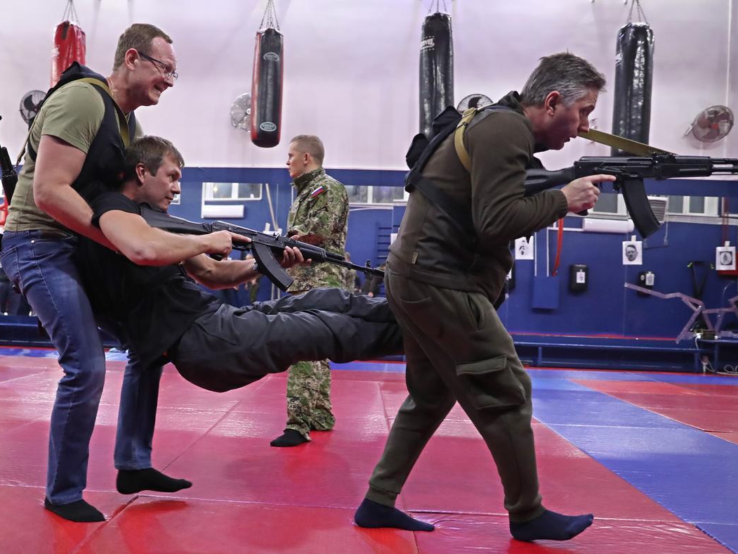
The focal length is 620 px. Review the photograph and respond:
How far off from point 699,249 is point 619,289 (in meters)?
1.54

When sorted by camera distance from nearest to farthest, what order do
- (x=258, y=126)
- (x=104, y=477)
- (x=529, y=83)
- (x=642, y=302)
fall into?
(x=529, y=83), (x=104, y=477), (x=258, y=126), (x=642, y=302)

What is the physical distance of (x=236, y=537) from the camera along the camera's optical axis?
2.19m

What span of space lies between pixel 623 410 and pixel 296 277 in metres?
3.34

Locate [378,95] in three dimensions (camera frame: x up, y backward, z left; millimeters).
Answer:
(2142, -7367, -117)

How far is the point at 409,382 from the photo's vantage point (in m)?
2.32

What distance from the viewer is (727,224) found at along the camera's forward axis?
35.0 feet

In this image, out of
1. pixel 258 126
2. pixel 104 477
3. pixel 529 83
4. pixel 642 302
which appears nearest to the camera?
pixel 529 83

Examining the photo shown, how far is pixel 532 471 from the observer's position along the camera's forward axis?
2.09 metres

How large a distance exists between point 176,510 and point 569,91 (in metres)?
2.11

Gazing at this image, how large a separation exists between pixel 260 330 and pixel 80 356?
628 millimetres

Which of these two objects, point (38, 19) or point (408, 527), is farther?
point (38, 19)

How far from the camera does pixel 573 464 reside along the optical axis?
3.46 meters

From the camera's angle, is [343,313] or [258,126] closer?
[343,313]

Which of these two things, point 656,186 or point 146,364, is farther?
point 656,186

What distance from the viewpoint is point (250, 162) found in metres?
7.46

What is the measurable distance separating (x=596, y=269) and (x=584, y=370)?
2.10 m

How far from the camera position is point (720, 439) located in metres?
4.31

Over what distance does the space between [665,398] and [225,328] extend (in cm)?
553

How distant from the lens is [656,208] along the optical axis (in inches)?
409

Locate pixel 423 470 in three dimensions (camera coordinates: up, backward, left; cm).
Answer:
(-101, -324, -28)

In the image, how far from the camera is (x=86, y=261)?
92.6 inches

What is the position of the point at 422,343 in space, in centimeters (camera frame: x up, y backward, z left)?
(-23, -218, -19)
